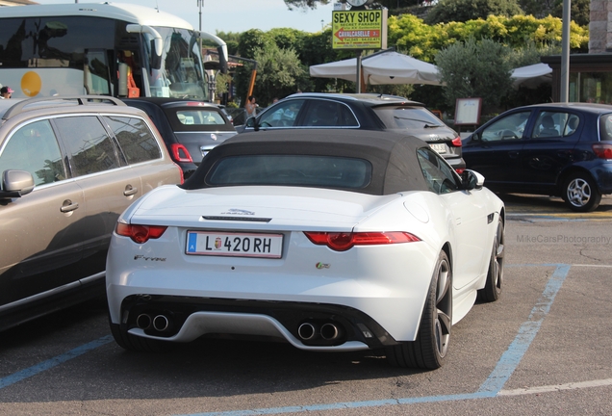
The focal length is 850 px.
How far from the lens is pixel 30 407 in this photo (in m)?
4.36

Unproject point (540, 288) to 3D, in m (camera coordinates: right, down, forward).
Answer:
(2.08, 0.71, 7.58)

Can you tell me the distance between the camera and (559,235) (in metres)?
10.9

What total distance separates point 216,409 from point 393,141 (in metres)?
2.18

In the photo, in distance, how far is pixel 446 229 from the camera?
518cm

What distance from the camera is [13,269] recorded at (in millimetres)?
5312

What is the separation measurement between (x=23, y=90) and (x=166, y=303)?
1749 centimetres

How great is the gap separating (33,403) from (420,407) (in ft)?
6.55

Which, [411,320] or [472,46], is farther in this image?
[472,46]

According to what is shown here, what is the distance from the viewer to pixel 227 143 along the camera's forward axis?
18.7 ft

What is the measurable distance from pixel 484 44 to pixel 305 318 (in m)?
26.2

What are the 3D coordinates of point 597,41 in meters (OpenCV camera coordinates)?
(9.82, -5.60, 28.83)

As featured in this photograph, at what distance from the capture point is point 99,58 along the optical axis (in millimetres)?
20094

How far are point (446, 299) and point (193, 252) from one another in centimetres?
160

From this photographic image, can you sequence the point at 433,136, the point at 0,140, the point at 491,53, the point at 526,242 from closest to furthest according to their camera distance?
the point at 0,140 → the point at 526,242 → the point at 433,136 → the point at 491,53

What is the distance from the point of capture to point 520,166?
13.7 meters

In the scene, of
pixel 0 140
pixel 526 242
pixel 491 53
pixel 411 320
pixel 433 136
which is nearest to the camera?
pixel 411 320

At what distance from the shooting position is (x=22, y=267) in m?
5.40

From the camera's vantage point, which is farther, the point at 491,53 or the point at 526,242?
the point at 491,53

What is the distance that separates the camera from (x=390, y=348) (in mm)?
4785

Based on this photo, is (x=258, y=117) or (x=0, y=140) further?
(x=258, y=117)

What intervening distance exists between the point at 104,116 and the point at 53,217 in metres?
1.44

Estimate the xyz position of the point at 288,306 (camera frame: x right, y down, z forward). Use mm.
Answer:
(-93, 514, 4457)
